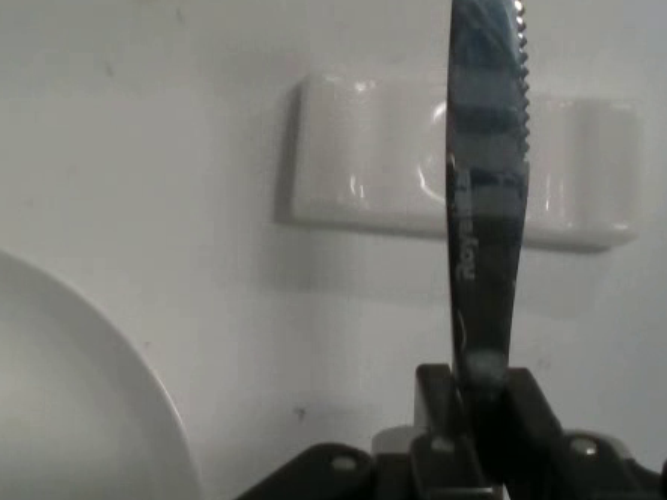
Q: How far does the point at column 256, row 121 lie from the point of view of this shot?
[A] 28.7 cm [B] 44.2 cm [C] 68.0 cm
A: A
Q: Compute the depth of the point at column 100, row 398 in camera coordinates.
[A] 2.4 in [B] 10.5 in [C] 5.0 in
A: B
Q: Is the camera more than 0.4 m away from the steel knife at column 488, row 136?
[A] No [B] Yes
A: A
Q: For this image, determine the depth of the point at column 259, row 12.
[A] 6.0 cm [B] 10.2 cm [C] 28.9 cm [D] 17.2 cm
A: C
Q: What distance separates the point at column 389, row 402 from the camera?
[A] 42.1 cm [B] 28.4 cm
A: B
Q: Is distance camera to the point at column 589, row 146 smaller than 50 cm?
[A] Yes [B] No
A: A
